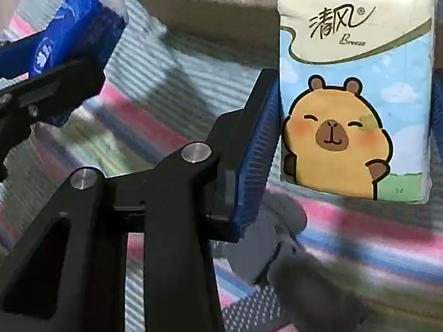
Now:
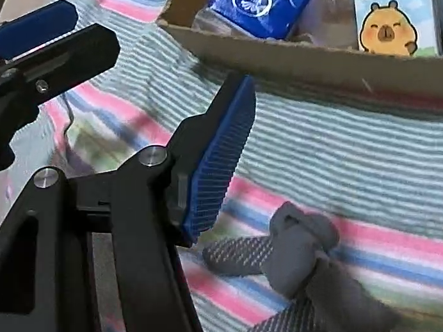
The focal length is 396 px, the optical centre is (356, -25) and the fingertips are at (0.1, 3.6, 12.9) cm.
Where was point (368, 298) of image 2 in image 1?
[333, 288]
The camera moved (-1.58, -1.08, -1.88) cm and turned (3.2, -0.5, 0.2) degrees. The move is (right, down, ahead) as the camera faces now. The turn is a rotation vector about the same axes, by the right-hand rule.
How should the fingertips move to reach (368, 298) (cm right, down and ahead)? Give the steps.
Match in image 1: (333, 288)
Lens distortion: too large to triangulate
Depth ≈ 15.3 cm
Right of the camera ≈ 0.6 cm
Down from the camera ≈ 16.7 cm
Offset = (right, down, depth) − fingertips = (0.6, 16.7, 15.3) − (0.1, 3.6, 12.9) = (0.5, 13.1, 2.4) cm
Is that point where the fingertips would close? no
